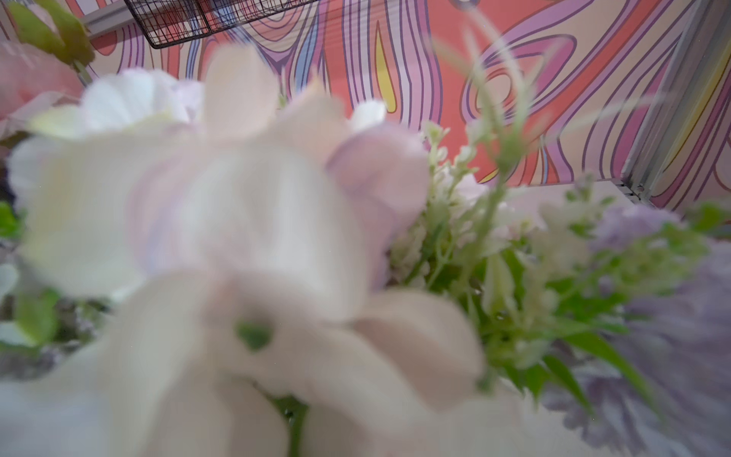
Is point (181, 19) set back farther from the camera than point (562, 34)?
Yes

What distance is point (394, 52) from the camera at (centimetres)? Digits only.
48.6

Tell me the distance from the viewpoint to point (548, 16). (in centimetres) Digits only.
40.9

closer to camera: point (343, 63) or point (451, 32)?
point (451, 32)

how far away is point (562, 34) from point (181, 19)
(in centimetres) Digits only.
71.0

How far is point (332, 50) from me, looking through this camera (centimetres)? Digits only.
50.8

